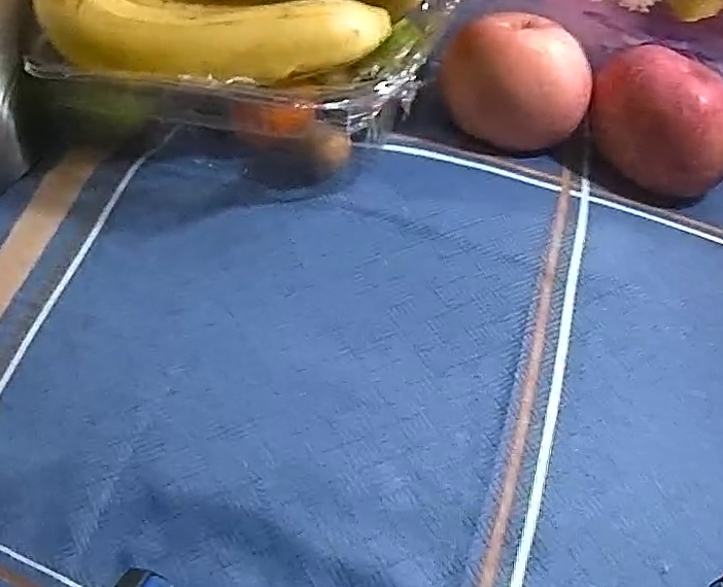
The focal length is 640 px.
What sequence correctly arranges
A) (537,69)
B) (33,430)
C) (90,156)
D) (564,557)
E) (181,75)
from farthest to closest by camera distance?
1. (90,156)
2. (537,69)
3. (181,75)
4. (33,430)
5. (564,557)

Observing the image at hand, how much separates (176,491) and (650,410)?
0.172 meters

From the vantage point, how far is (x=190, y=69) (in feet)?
0.786

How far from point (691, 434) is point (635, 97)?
6.03 inches

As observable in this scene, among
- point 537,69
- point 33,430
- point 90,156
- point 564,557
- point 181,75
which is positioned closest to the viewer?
point 564,557

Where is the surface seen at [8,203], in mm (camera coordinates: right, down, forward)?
(-171, -49, 271)

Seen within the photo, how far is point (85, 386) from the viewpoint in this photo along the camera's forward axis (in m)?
0.215

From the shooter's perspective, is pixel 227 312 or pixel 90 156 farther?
pixel 90 156

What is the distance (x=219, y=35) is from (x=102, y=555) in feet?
0.647

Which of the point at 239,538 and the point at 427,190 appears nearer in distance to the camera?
the point at 239,538

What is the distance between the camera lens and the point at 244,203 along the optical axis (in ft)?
0.881

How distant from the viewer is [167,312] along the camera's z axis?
23.5cm

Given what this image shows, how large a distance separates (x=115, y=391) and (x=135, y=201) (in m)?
0.095

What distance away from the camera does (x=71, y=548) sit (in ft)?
0.589

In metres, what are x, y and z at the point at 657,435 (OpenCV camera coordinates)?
(0.108, 0.050, 0.209)

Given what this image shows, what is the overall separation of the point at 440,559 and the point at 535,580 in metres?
0.031

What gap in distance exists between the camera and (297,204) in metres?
0.268

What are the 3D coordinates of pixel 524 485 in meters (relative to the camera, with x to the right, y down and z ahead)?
(0.054, 0.063, 0.198)

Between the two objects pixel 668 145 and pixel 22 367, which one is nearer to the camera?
pixel 22 367

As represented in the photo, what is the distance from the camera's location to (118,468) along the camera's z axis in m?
0.197

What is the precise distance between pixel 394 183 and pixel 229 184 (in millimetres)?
73

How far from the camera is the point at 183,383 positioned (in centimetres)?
21.7

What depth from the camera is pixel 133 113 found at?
0.887 ft
